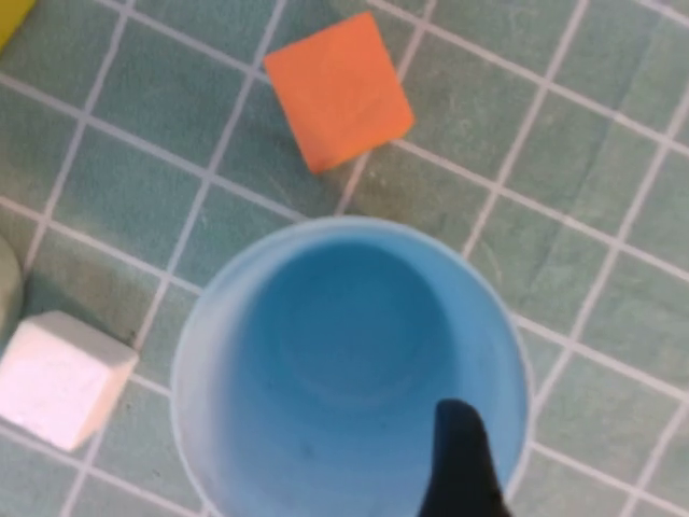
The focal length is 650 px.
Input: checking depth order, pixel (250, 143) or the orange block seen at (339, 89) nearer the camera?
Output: the orange block seen at (339, 89)
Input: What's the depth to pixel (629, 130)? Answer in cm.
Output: 23.3 cm
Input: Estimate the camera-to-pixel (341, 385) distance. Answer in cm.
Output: 23.4 cm
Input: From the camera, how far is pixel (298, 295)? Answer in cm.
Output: 23.1 cm
